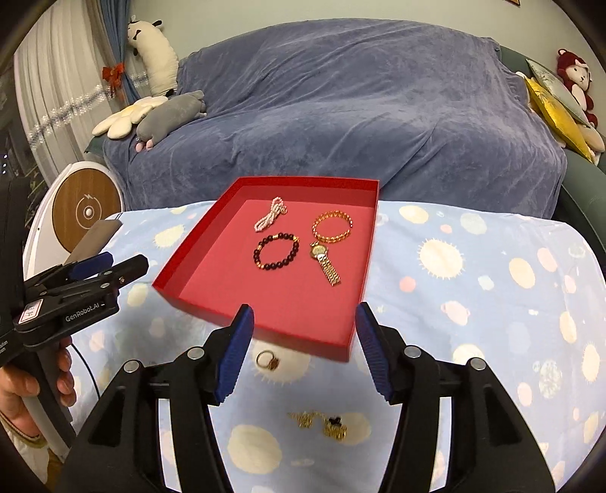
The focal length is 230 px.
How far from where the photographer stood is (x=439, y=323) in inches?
8.11

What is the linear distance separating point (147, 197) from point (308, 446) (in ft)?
4.073

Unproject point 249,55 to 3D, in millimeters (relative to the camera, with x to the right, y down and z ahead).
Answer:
(-312, -1106, 989)

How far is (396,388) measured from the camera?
62mm

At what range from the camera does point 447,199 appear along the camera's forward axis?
67.0 centimetres

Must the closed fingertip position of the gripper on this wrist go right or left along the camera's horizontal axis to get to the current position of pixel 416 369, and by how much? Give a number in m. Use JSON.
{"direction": "right", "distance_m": 0.037}

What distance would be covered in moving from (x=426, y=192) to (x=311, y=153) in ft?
1.330

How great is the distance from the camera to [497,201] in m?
0.609

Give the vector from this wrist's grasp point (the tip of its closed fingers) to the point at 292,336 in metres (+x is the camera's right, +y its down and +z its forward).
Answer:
(-0.010, 0.039, 0.054)

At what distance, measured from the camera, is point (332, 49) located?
0.821 m

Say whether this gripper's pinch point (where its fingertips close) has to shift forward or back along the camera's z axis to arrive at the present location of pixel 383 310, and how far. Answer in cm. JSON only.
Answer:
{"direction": "forward", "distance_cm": 10.4}

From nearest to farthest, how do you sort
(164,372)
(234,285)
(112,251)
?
(164,372), (234,285), (112,251)

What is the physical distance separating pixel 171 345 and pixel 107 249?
1.148 feet

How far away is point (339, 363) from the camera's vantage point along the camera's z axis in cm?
20.2

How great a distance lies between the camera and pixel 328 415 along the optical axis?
16.7 cm

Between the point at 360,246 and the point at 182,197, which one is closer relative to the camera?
the point at 360,246

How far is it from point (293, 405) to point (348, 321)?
0.334 feet

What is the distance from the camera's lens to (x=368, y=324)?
9.8cm

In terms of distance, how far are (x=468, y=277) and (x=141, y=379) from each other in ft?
1.042

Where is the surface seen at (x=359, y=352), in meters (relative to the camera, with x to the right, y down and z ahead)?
(0.055, 0.104, 0.206)

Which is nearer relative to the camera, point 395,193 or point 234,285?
point 234,285

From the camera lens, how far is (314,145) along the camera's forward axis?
0.715m

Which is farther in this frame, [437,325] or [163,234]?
[163,234]

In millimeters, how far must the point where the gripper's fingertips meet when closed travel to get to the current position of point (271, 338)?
100

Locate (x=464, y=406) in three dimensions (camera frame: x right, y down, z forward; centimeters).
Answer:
(5.3, 5.3, 4.9)

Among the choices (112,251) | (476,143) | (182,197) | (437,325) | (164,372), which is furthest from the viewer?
(182,197)

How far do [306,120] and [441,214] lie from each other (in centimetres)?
59.0
